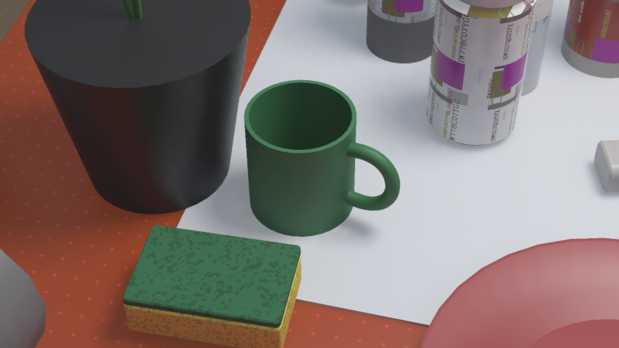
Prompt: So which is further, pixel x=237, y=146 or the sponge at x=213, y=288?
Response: pixel x=237, y=146

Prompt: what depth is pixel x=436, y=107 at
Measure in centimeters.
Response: 77 centimeters

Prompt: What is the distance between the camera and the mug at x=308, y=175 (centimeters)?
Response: 67 centimeters

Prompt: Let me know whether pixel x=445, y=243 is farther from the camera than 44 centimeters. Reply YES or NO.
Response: YES

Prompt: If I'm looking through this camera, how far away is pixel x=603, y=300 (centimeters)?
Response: 66 centimeters

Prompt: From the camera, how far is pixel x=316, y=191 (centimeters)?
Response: 68 centimeters

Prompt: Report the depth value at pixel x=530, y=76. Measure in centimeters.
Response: 81 centimeters

